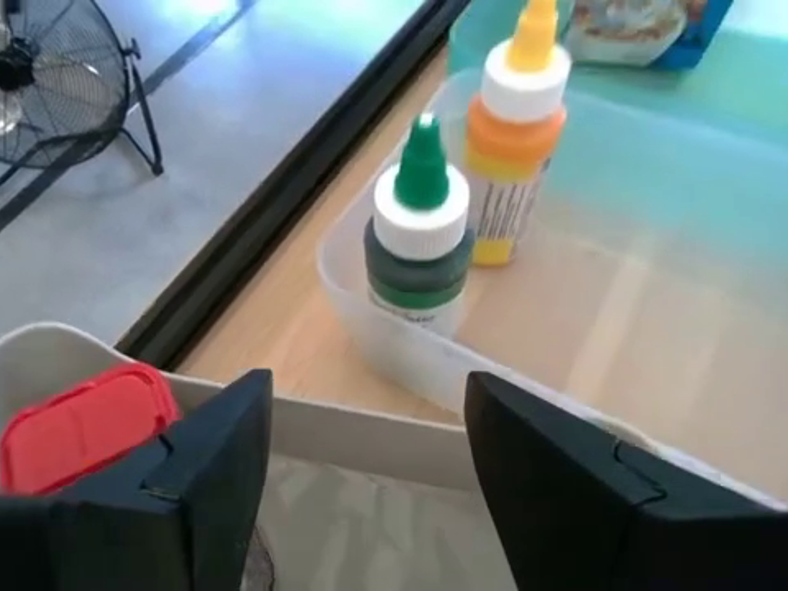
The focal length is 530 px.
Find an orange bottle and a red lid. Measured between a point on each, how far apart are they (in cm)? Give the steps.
Orange bottle: pixel (516, 114), depth ≈ 17.8 cm
Red lid: pixel (71, 434), depth ≈ 13.4 cm
Difference in the image plane ≈ 16.1 cm
Depth difference = 17.8 - 13.4 = 4.4 cm
Total distance = sqrt(difference in the image plane^2 + depth difference^2) = sqrt(16.1^2 + 4.4^2) = 16.7 cm
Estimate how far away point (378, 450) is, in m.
0.18
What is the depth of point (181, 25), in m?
1.93
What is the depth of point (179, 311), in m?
0.23
